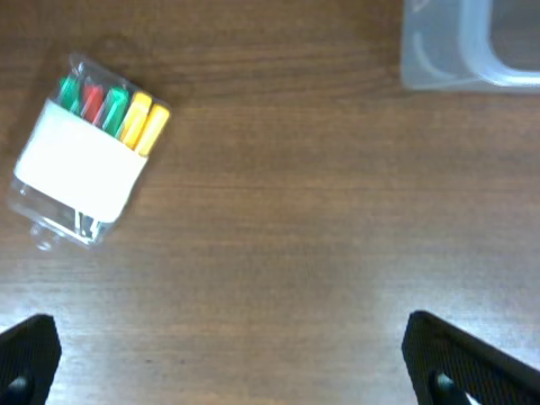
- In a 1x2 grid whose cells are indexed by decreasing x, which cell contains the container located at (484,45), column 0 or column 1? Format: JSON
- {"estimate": "column 0"}
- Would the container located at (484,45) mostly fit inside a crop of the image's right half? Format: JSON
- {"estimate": "yes"}
